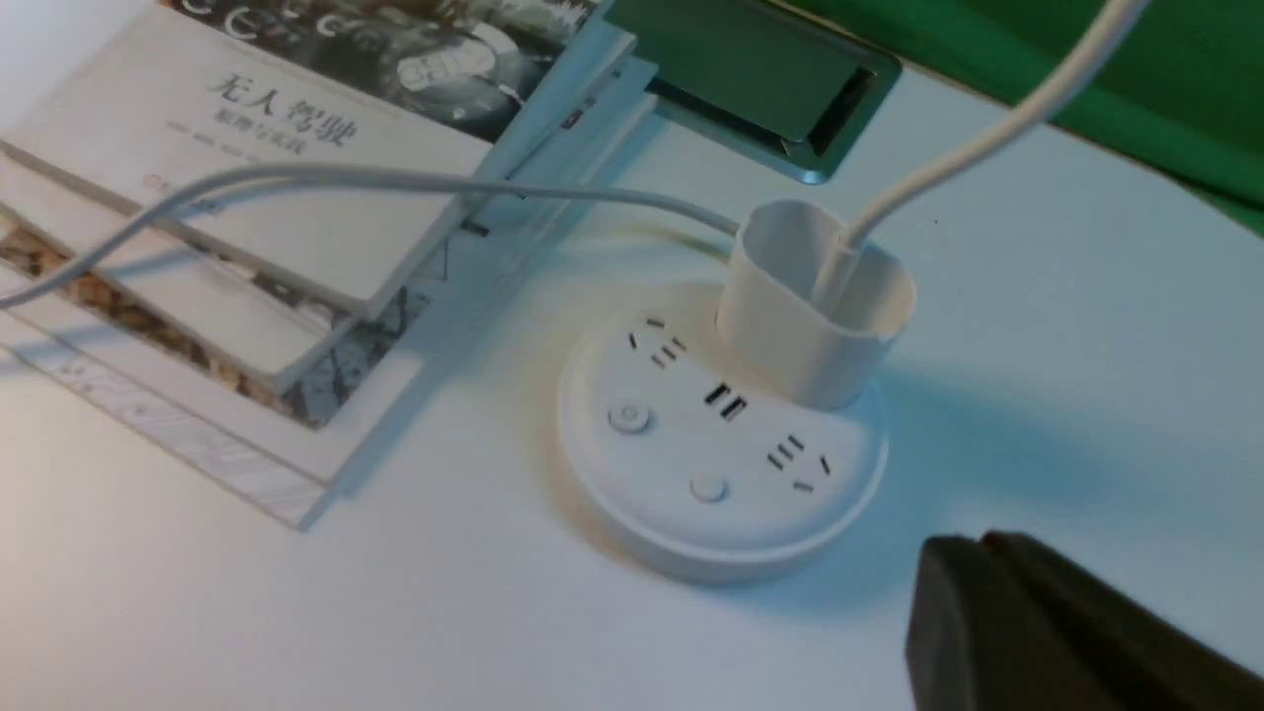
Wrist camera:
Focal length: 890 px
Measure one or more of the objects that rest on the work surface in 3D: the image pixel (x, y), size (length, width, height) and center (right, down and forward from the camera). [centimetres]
- white round power strip: [677, 454], [12.4, 10.7, 3.4], [2.9, 3.7, 35.8] cm

